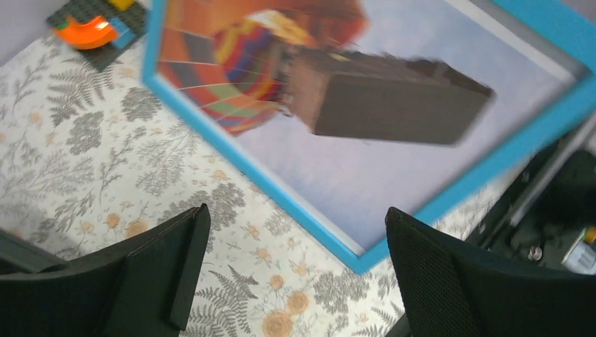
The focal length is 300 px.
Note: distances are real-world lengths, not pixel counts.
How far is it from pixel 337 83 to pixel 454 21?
4.54 inches

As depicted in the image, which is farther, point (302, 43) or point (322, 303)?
point (322, 303)

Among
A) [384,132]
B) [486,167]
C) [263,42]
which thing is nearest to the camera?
[486,167]

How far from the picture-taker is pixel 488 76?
0.811ft

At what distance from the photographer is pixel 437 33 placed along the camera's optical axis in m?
0.252

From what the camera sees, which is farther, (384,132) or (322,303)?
(322,303)

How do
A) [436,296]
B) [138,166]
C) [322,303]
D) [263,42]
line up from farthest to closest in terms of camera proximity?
[138,166], [322,303], [263,42], [436,296]

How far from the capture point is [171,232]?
0.107m

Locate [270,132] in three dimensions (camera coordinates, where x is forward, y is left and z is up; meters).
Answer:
(0.390, 0.038, 0.051)

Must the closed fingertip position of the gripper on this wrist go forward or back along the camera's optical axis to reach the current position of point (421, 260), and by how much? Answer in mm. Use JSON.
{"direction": "back", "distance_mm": 46}

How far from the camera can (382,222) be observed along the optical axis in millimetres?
367

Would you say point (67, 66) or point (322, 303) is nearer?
point (322, 303)

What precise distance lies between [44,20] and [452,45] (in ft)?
1.974

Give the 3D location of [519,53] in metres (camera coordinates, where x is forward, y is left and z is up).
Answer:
(0.231, -0.170, 0.092)

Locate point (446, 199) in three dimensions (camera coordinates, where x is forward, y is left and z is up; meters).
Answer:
(0.308, -0.151, -0.028)

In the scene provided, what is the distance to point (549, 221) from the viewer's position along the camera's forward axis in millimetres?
431

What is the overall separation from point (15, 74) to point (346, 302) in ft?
2.022

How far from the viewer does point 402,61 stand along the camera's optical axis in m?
0.275

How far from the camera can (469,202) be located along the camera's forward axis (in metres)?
0.446

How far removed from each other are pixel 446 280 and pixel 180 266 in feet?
0.300

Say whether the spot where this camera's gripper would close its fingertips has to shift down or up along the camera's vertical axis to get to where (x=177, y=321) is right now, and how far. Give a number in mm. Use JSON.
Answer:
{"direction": "down", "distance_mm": 36}

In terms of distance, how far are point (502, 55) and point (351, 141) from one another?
0.515 ft

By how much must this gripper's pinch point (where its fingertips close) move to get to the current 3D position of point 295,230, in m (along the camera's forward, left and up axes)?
(0.284, 0.003, -0.066)

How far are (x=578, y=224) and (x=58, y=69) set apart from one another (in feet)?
2.664

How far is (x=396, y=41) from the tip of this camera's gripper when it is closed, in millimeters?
203

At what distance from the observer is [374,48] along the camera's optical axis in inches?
11.09

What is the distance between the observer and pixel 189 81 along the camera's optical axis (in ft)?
1.356
